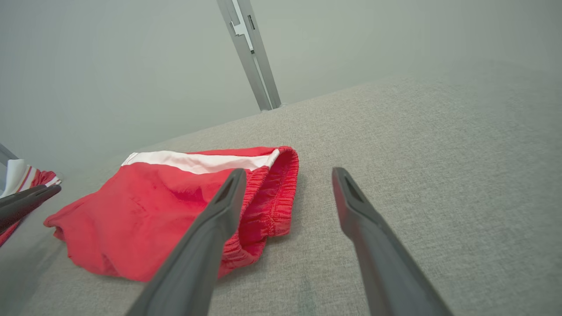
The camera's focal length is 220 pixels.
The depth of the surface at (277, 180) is 20.1 cm.
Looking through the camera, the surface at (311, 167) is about 24.1 cm away.
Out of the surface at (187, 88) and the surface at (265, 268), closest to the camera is the surface at (265, 268).
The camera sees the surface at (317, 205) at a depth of 20.1 cm.
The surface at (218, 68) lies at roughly 63.5 cm from the camera.
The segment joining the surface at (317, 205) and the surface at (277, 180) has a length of 4.4 cm.
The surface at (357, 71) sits 65.1 cm from the camera.
